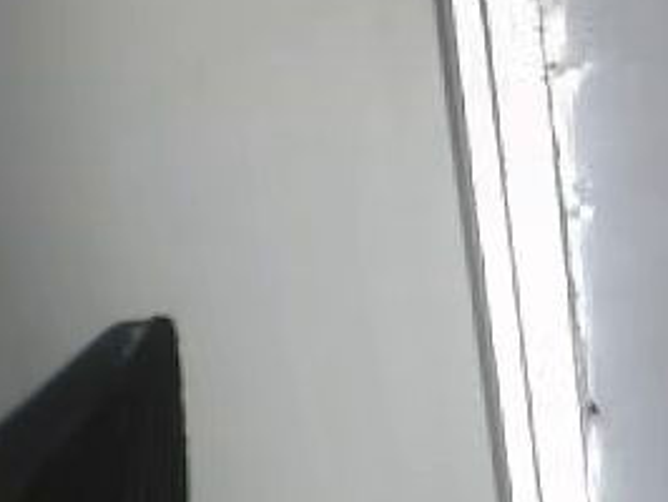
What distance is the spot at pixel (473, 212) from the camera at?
251 millimeters
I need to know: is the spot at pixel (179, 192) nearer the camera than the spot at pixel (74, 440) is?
nope
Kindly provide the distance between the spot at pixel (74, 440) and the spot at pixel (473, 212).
161 millimeters
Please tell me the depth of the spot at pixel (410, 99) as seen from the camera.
241 millimeters
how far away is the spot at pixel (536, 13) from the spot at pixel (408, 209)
48 millimeters
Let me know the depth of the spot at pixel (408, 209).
251 millimeters
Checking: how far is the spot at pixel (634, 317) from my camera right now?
262 millimeters
